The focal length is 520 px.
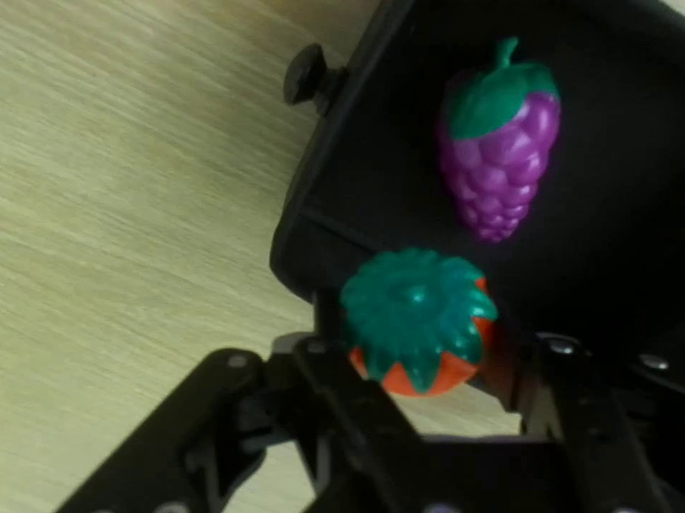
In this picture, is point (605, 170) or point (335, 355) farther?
point (605, 170)

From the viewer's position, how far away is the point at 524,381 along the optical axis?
0.135 meters

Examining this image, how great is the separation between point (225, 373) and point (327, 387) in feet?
0.077

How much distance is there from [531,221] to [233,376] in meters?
0.178

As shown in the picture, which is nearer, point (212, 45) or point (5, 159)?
point (212, 45)

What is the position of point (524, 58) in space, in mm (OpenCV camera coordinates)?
(72, -79, 213)

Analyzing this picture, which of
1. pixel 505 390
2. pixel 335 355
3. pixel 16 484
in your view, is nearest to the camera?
pixel 335 355

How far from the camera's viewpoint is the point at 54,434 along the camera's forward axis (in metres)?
0.364

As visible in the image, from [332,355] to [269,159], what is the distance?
0.489ft

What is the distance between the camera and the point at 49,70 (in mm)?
238

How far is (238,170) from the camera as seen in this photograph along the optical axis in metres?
0.254

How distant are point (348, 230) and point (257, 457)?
147 mm

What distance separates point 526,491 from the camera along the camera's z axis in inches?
3.36

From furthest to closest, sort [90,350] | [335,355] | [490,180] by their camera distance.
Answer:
[90,350], [490,180], [335,355]

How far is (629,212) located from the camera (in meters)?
0.238

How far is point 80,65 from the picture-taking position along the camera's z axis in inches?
9.28

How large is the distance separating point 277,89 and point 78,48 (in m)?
0.093

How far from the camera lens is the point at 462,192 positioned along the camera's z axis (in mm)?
211

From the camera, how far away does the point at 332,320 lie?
142 mm

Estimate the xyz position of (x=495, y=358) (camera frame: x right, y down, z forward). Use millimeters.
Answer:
(44, 29, 153)

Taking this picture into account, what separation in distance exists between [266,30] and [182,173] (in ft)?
0.265

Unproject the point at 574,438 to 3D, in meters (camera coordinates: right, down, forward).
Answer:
(0.039, 0.031, 0.090)

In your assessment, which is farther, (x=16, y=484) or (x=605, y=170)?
(x=16, y=484)
